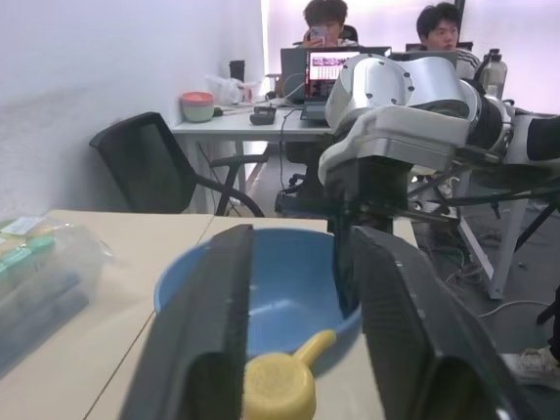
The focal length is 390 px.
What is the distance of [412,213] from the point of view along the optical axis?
0.246m

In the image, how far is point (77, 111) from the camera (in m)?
0.892

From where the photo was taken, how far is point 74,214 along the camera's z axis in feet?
2.836

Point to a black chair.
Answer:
[153,169]

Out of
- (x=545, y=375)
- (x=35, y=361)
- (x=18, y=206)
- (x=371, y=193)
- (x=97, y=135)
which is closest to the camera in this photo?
(x=371, y=193)

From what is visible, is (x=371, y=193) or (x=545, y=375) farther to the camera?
(x=545, y=375)

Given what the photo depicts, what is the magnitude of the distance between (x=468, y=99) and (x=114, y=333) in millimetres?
480

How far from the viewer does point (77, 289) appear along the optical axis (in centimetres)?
50.9

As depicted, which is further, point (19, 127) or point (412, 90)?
point (19, 127)

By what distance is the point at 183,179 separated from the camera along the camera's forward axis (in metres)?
1.298

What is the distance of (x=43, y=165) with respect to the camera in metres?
0.804

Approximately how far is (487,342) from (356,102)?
0.235m

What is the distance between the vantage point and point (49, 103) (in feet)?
2.674

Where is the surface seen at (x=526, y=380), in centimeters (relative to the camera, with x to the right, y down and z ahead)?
(80.4, 55.8, 124.4)

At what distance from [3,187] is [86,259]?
0.353m

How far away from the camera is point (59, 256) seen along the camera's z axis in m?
0.478

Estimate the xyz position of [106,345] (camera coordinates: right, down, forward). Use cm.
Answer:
(-21.6, 16.9, 47.3)

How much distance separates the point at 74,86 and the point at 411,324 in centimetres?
100.2
